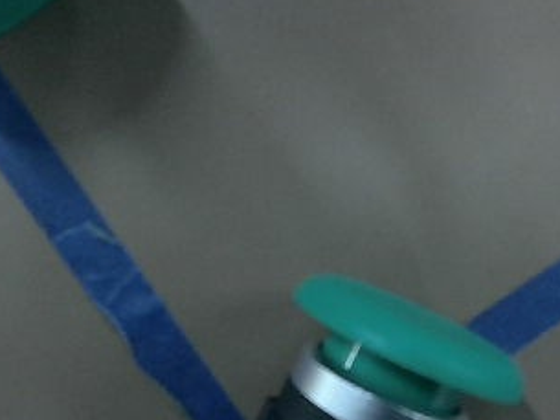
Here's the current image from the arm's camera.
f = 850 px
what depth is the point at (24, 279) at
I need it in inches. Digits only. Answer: 5.8
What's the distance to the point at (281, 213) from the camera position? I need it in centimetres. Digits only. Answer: 15.1
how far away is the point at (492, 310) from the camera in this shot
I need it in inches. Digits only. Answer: 6.1
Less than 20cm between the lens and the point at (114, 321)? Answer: yep
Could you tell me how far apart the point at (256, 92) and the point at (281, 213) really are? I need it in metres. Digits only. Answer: 0.022
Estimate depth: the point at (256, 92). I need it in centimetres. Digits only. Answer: 15.1
